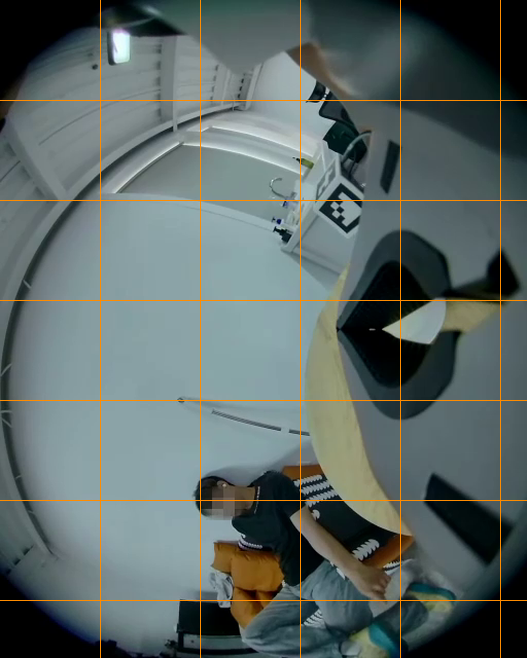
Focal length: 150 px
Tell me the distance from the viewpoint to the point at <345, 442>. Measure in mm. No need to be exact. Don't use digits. Two hundred fifty-five millimetres
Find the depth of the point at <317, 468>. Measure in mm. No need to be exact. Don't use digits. Six hundred eighty-six millimetres
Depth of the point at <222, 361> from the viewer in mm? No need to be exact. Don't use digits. Seven hundred twenty-six millimetres
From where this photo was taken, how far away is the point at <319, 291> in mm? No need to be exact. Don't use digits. Nine hundred fifty-nine millimetres
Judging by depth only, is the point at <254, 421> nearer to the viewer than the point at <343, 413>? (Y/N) N
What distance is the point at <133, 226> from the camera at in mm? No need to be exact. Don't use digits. Seven hundred fifteen millimetres
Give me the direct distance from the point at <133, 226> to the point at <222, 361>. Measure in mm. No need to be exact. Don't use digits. One thousand thirty-five millimetres
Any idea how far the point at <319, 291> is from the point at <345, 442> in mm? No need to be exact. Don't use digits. Eight hundred seventy-two millimetres
